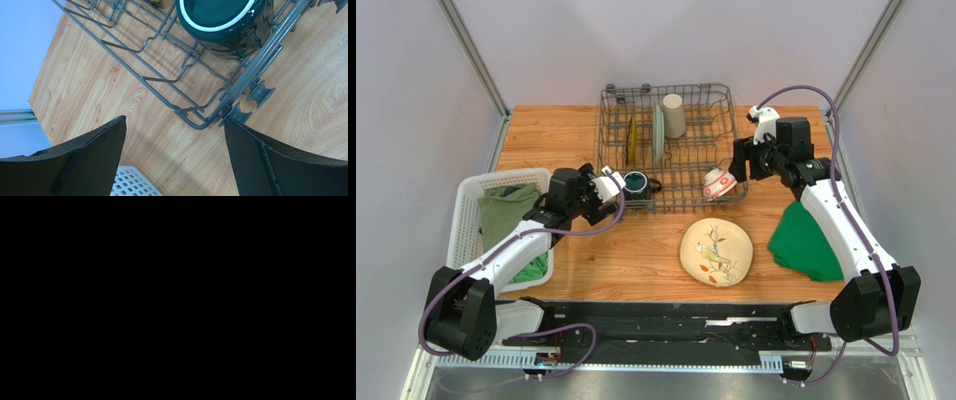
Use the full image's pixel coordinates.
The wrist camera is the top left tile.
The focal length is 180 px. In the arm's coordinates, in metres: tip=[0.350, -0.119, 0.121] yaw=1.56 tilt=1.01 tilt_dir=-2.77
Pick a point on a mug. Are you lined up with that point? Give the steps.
Mug: at (224, 20)
Spot straight below the gripper: (217, 115)
Error right in the picture ≈ 0.037 m
Error up in the picture ≈ 0.086 m
Picture right, in the arm's axes = (cos(yaw), sin(yaw)) = (cos(1.56), sin(1.56)) = (0.011, 1.000)
Picture up, in the arm's axes = (-sin(yaw), cos(yaw)) = (-1.000, 0.011)
Move = error right × picture right + error up × picture up = 0.037 × (0.011, 1.000) + 0.086 × (-1.000, 0.011) = (-0.086, 0.038) m
New position = tip + move = (0.350, -0.119) + (-0.086, 0.038) = (0.264, -0.081) m
Distance to move = √((-0.086)² + 0.038²) = 0.094 m
Lined up (within 0.02 m)? 0.094 ≥ 0.02, so no
